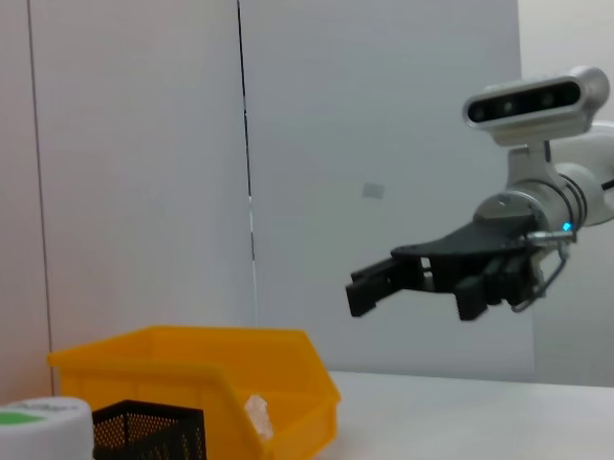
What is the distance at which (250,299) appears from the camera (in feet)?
3.158

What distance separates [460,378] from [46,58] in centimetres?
62.5

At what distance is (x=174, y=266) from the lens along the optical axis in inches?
31.29

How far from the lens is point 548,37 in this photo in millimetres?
2194

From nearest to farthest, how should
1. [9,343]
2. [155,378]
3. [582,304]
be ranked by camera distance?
[155,378], [9,343], [582,304]

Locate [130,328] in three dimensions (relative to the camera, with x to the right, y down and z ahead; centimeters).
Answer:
(-19.8, 11.1, 71.6)

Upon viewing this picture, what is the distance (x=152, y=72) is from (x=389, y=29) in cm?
33.3

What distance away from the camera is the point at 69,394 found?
0.542 m

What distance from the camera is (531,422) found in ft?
2.166

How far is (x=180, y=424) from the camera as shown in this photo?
37.3 cm

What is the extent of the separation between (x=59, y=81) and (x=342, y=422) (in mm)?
460

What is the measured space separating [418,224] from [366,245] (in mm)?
80

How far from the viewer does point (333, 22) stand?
36.22 inches

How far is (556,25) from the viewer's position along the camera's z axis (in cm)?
217.6

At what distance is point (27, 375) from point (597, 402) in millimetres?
595

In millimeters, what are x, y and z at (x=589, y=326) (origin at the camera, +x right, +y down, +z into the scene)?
(769, 263, 1765)

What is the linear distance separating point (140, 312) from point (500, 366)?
0.461m

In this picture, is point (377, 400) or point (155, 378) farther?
point (377, 400)

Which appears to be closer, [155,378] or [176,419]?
[176,419]

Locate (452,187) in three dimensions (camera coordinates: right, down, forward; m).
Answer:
(0.194, -0.058, 0.860)

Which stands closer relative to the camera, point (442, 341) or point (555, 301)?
point (442, 341)

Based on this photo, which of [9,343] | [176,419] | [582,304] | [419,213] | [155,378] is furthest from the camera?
[582,304]

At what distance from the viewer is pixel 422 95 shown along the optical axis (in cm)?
87.4
